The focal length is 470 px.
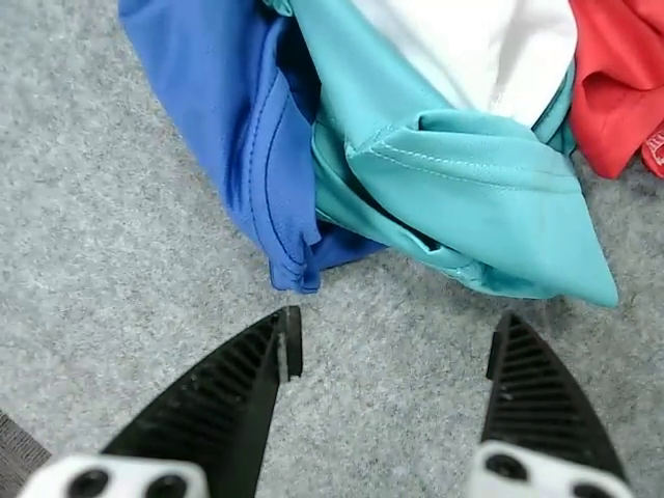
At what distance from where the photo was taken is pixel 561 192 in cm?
18.0

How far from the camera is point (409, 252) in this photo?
194 mm

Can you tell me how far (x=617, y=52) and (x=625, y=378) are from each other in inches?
6.00

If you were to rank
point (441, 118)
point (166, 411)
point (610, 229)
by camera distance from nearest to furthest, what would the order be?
point (166, 411) → point (441, 118) → point (610, 229)

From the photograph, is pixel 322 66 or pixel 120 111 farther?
pixel 120 111

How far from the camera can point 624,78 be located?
165 millimetres

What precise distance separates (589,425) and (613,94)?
13.6 cm

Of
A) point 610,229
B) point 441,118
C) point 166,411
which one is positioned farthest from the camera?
point 610,229

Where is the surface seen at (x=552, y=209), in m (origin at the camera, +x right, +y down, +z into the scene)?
(0.087, -0.013, 0.176)

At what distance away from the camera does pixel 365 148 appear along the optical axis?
171 mm

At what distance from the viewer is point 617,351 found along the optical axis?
226 millimetres

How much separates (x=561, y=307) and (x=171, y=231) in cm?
19.4

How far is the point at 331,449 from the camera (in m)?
0.240

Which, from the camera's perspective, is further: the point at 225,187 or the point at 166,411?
the point at 225,187

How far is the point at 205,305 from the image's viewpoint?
0.241 m

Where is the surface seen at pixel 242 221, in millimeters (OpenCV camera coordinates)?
(-26, -7, 159)

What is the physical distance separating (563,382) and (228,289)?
0.171 metres

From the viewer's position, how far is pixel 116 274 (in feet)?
0.799

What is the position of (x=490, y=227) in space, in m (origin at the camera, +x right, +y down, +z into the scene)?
(0.063, -0.006, 0.173)

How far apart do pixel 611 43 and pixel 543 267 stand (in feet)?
0.267

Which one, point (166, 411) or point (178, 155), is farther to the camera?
point (178, 155)

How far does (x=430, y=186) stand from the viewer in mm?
170
